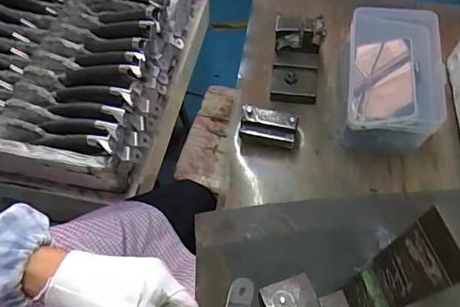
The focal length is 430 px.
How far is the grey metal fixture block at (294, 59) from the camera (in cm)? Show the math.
Endpoints: (300, 16), (293, 103)
Real span ≈ 11.9 cm
Apparent span = √((300 - 293)² + (103 - 16)²) = 87 px
Distance = focal length × real span / apparent span = 430 × 11.9 / 87 = 58.8 cm
